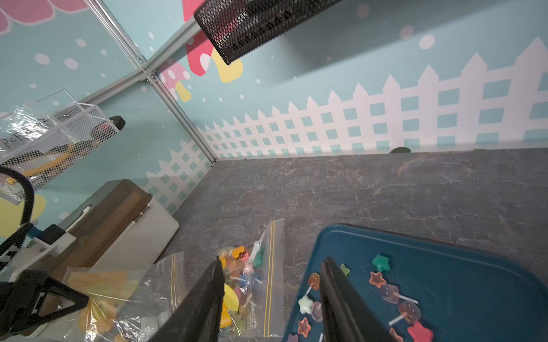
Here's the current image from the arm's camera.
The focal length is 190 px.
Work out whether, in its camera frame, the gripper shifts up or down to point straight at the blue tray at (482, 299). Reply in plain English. Direction: down.
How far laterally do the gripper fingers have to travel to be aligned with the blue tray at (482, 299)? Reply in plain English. Roughly 25.7 centimetres right.
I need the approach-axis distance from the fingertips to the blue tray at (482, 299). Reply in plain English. 8.0 centimetres.
